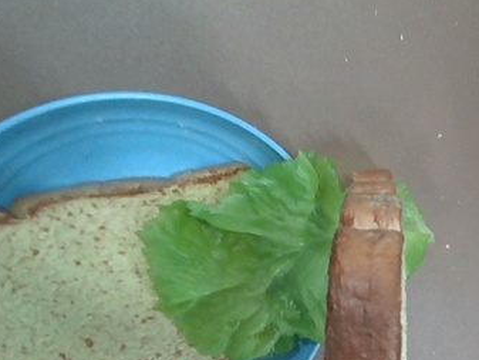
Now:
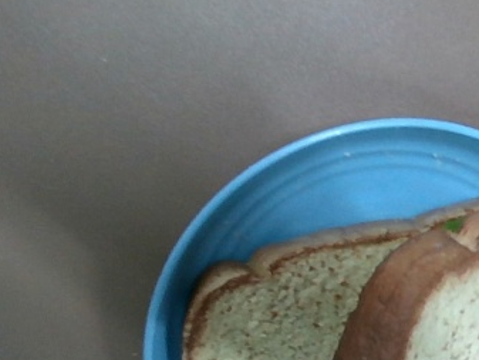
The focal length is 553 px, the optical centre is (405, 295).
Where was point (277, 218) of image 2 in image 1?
[33, 168]
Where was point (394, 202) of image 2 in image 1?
[149, 162]
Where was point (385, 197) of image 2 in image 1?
[140, 157]
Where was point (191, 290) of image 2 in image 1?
out of view
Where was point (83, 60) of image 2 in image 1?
out of view
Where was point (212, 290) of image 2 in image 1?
out of view
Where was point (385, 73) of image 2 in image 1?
[134, 53]
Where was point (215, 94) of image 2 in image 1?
out of view
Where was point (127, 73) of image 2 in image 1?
out of view
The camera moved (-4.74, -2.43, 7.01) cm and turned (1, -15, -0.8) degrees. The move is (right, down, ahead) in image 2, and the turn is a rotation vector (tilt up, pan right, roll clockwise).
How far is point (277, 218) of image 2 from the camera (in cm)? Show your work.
Same point in image 1: (33, 168)
Lens distortion: small
With the camera's turn undone = (33, 168) rotated by (-1, 15, 0.8) degrees = (218, 189)
Shift in x = 218 - 277 = -59 px
Pixels from centre = 218 - 405 = -187 px
Depth = (focal length · move right - pixels from centre · move ahead) / shift = (553 · (-4.74) - (-187) · 7.01) / (-59) = (-2621.22 - (-1310.87)) / (-59) = -1310.35 / (-59) = 22.2 cm
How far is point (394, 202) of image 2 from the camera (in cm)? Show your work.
Same point in image 1: (149, 162)
Lens distortion: small
With the camera's turn undone = (149, 162) rotated by (-1, 15, 0.8) degrees = (311, 180)
Shift in x = 311 - 394 = -83 px
Pixels from centre = 311 - 405 = -94 px
Depth = (focal length · move right - pixels from centre · move ahead) / shift = (553 · (-4.74) - (-94) · 7.01) / (-83) = (-2621.22 - (-658.94)) / (-83) = -1962.28 / (-83) = 23.6 cm
